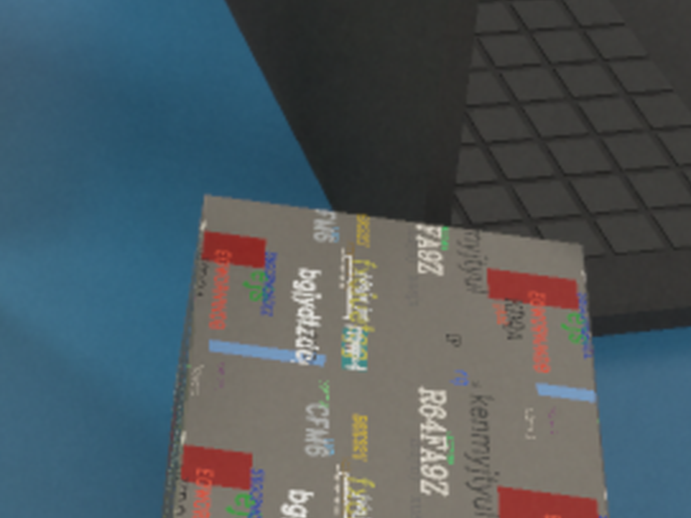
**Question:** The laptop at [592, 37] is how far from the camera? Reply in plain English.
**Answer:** It's 78.3 cm away.

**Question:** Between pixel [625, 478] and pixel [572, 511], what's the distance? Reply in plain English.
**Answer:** Looks like 11.6 cm.

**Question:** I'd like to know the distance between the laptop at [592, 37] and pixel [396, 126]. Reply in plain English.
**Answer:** roughly 16.6 cm

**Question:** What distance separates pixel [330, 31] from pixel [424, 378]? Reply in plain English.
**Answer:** They're about 16.0 cm apart.

